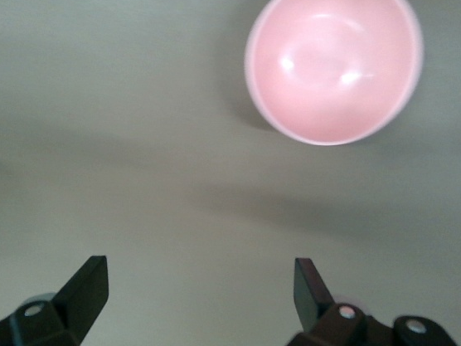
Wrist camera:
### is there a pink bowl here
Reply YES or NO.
YES.

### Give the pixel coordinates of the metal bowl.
Not found.

